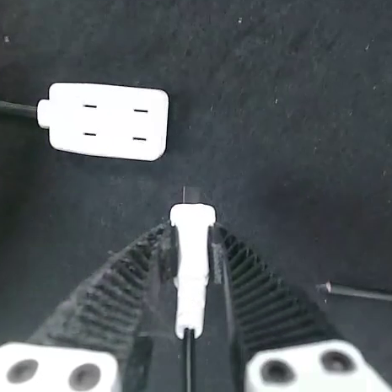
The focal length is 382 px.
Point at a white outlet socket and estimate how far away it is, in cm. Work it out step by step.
Location: (107, 122)
Edges: (37, 115), (166, 125)
Size in pixels = sqrt((166 - 37)^2 + (125 - 115)^2) = 129 px
Real size ≈ 5.6 cm
Distance = focal length * real size / size in pixels = 382 * 5.6 / 129 = 16.6 cm
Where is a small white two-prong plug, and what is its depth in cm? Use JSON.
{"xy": [191, 260], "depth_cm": 12.6}
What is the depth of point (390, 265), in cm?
19.7
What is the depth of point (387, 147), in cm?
18.4
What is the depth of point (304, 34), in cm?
17.3
